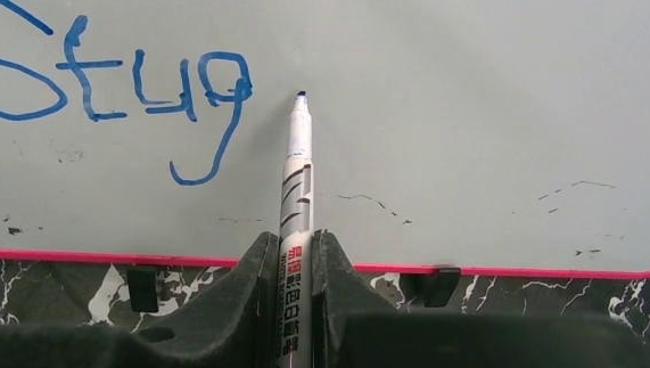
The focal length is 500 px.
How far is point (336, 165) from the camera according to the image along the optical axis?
0.704ft

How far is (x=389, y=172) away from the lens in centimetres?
22.1

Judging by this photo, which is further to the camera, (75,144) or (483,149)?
(483,149)

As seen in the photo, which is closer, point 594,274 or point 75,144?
point 75,144

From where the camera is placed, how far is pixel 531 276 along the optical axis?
0.321m

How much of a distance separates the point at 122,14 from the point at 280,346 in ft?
0.387

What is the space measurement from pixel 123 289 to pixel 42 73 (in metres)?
0.130

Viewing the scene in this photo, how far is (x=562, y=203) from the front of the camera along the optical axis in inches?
9.73

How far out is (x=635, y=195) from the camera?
0.248 metres

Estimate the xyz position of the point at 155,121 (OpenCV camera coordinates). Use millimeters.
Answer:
(-66, -24, 190)

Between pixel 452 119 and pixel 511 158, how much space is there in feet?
0.130

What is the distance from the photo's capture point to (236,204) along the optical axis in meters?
0.226

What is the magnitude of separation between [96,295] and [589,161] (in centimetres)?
25.3

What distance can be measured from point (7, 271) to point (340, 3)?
21.4 centimetres

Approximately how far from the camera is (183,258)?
0.248 m

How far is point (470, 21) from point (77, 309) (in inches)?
9.09

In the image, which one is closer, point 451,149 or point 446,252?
point 451,149

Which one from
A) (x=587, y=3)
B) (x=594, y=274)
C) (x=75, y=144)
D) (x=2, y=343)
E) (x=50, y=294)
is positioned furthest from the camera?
(x=594, y=274)

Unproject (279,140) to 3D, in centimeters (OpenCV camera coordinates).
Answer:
(-1.9, -1.8, 20.2)

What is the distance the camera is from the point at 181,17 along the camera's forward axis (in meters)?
0.162

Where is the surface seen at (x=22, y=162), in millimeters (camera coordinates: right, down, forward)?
(-122, -9, 196)

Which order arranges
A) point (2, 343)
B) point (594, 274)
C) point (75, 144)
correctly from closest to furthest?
1. point (2, 343)
2. point (75, 144)
3. point (594, 274)

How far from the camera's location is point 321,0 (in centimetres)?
16.2
